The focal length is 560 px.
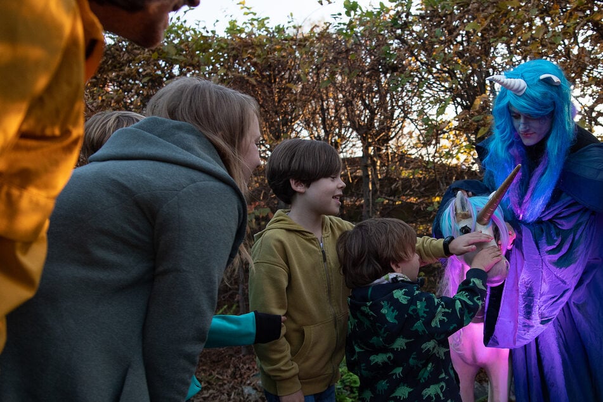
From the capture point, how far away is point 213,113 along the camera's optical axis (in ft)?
5.27

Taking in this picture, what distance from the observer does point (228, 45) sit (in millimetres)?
4859

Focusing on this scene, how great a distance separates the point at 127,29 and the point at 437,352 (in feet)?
5.84

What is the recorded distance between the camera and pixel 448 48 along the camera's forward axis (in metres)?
4.33

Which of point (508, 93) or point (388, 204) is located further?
point (388, 204)

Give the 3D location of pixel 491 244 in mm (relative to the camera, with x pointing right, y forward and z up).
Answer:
(814, 2412, -186)

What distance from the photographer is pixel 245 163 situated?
1705 mm

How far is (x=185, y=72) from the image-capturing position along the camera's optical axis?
4.97m

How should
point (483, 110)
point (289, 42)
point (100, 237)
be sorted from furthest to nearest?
1. point (289, 42)
2. point (483, 110)
3. point (100, 237)

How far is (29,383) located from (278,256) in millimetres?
1332

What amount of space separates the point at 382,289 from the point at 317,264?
41cm

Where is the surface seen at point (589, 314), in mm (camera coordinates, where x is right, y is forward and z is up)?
(1245, 2432, -492)

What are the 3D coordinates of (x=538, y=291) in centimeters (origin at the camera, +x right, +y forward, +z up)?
(107, 255, -41)

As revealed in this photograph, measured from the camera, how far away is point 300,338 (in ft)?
8.09

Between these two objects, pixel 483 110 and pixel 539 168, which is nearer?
pixel 539 168

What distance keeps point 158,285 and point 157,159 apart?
1.01 feet

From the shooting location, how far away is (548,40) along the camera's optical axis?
3717mm

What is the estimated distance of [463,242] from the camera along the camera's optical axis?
2.41 metres

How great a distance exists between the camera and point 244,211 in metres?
1.45

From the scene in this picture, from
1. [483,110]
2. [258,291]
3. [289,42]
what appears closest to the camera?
[258,291]

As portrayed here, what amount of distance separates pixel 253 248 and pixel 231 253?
1.09 metres

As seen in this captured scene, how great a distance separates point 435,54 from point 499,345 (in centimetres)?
233

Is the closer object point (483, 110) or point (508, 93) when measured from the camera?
point (508, 93)
